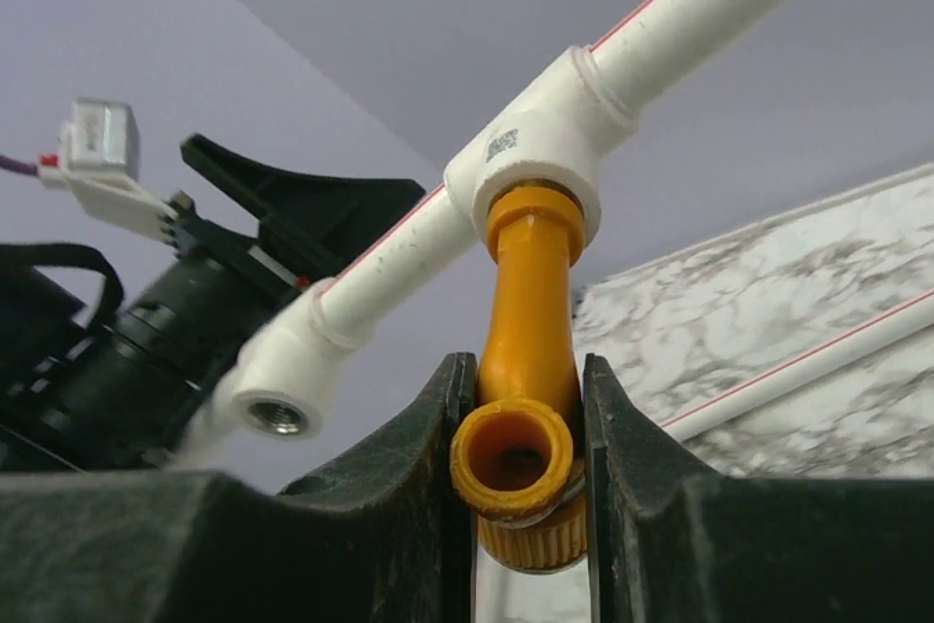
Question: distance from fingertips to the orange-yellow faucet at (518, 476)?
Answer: 4.2 cm.

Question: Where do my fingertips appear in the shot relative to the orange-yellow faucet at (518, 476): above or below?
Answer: Above.

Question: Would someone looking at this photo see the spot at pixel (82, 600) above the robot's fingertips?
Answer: No.

